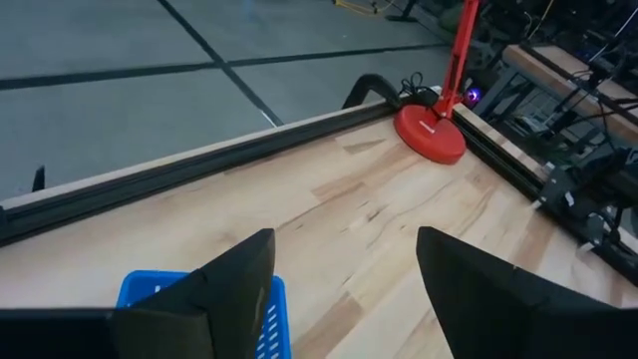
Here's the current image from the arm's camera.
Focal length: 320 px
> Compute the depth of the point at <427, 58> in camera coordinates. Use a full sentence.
Along the camera's viewing axis, the point at <427, 58> is 3.704 meters out.
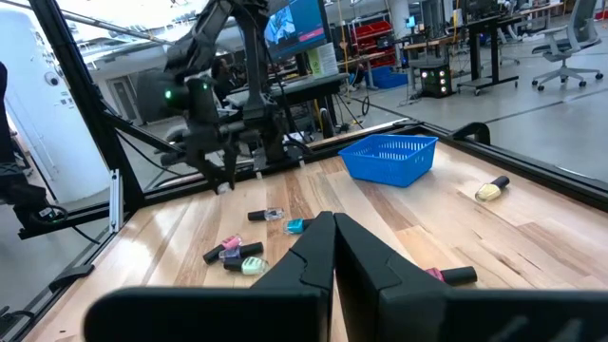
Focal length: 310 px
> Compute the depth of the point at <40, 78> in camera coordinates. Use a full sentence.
Along the camera's viewing axis, the point at <40, 78> is 3.320 meters out.
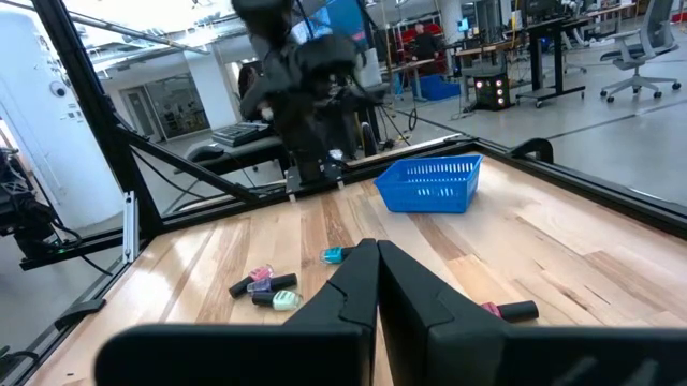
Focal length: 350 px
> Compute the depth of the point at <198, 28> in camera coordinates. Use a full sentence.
Along the camera's viewing axis, the point at <198, 28> is 4.430 meters out.
